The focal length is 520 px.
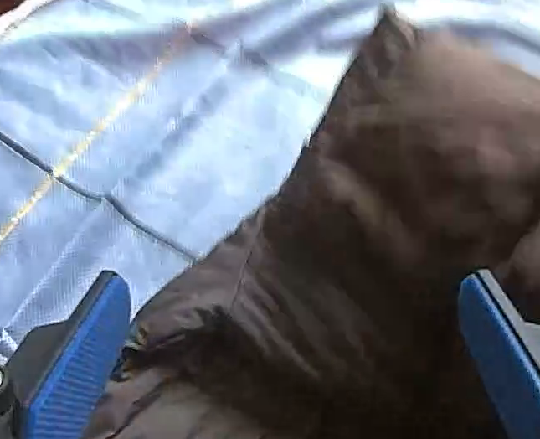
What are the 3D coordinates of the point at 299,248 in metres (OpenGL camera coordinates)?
(0.014, -0.014, -0.257)

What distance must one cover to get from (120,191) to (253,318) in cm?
13.0

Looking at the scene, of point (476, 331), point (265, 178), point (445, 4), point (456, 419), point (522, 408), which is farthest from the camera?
point (445, 4)

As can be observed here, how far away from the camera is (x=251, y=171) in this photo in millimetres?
336

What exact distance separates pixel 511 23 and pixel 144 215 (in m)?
0.396

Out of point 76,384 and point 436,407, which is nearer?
point 76,384

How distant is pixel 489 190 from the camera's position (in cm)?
22.6

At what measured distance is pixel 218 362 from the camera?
248 millimetres

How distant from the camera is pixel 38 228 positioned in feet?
0.979

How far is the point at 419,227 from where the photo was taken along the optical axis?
0.236 metres

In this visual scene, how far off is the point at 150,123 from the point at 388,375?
8.83 inches

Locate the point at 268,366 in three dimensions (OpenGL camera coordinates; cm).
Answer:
(-0.1, -7.1, -24.3)

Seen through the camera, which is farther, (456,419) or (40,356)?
(456,419)

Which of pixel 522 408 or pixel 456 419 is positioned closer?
pixel 522 408

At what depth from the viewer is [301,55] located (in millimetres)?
389

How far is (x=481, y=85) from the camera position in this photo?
0.805 ft

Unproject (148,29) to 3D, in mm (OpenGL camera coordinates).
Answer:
(-98, 148, -381)

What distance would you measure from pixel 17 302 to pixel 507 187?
271mm

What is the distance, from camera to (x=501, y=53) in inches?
16.80

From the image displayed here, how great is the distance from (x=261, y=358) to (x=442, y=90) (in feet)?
0.529

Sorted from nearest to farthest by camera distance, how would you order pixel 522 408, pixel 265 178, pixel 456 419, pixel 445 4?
pixel 522 408 < pixel 456 419 < pixel 265 178 < pixel 445 4

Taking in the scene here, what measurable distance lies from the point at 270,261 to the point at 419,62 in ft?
0.424

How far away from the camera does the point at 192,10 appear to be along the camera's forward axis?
0.398 metres
